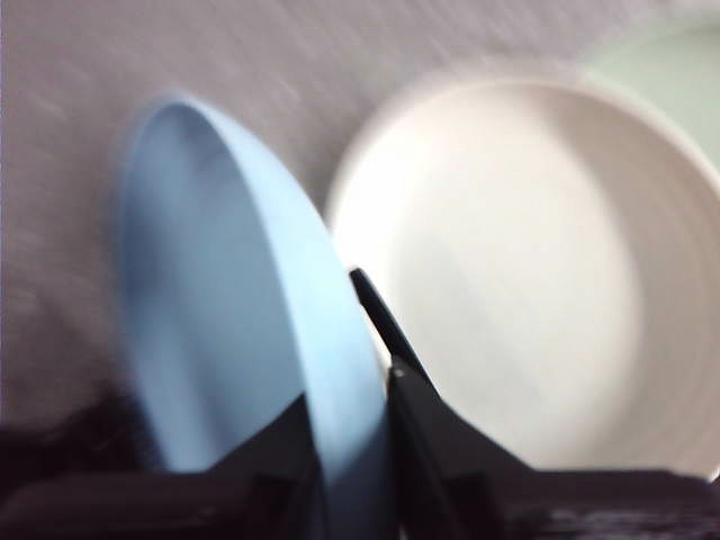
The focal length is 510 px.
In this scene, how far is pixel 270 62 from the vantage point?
0.393 metres

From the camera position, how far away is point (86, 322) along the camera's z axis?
0.287 metres

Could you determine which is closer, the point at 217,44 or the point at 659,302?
the point at 659,302

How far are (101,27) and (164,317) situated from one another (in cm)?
25.8

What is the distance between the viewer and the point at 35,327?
278 millimetres

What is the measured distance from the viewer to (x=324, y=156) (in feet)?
1.215

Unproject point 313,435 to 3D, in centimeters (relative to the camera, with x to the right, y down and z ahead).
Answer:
(-1.0, 2.9, 9.0)

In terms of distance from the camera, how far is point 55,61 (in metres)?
0.344

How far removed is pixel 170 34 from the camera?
0.378 meters

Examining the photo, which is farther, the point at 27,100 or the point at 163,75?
the point at 163,75

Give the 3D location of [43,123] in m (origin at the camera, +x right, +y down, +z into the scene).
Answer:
(-0.207, -0.094, 0.326)

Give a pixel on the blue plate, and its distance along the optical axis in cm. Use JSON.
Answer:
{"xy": [226, 338], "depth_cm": 20.3}

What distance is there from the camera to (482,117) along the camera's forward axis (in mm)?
242

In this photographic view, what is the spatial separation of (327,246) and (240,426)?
0.120 m

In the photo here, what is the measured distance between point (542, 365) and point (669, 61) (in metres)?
0.213

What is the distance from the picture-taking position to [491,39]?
414mm

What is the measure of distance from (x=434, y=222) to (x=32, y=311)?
22.5 cm
